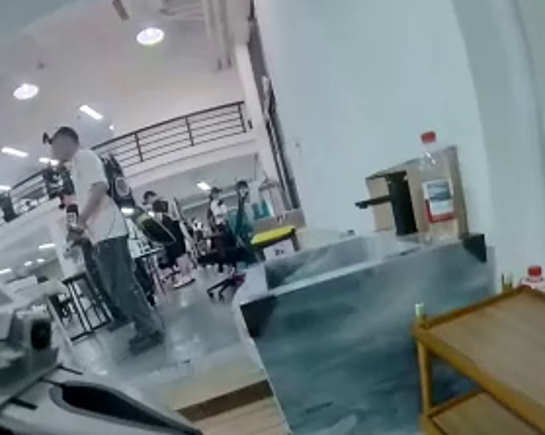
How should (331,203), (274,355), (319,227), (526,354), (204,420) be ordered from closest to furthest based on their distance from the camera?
(526,354), (274,355), (204,420), (331,203), (319,227)

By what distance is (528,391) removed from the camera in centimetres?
21.2

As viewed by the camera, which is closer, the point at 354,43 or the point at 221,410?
the point at 354,43

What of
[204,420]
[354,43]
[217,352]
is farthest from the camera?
[217,352]

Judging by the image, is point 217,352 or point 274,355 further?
point 217,352

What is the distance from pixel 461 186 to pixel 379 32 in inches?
23.08

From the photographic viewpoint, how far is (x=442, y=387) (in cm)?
50.3

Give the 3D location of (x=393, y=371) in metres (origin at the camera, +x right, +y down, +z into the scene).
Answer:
(0.236, 0.306, 0.498)

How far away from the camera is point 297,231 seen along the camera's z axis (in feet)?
8.848

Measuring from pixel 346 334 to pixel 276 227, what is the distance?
2983mm

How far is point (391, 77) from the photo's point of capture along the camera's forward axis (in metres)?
0.861

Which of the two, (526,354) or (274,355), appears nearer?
(526,354)

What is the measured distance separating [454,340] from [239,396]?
1.279m

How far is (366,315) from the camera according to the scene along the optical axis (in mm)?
500

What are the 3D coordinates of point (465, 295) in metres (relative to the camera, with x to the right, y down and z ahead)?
(0.399, 0.147, 0.510)

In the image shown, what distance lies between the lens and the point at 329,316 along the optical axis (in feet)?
1.626

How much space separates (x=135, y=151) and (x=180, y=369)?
20.534 feet

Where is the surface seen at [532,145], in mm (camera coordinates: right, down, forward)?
(560, -207, 518)

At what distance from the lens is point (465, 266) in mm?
512

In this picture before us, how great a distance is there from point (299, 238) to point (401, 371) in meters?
1.944

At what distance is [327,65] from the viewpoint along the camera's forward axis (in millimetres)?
1432

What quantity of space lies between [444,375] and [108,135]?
302.25 inches

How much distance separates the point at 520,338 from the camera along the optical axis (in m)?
0.324
